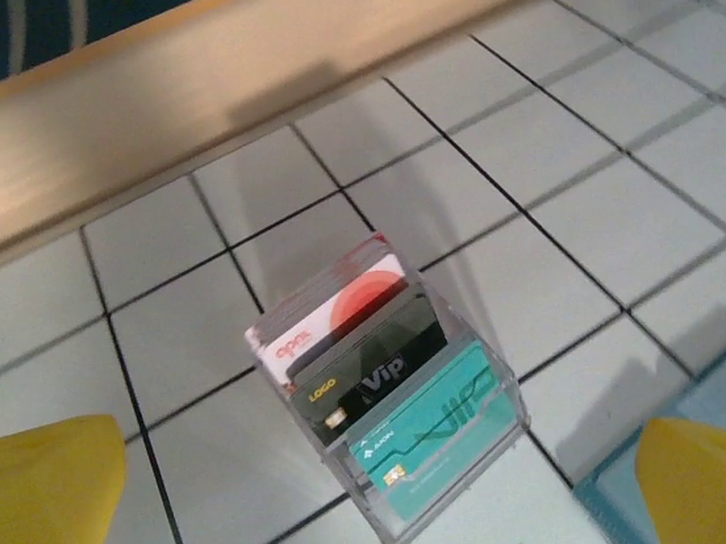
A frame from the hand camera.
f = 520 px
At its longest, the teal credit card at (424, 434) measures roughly 0.083 meters.
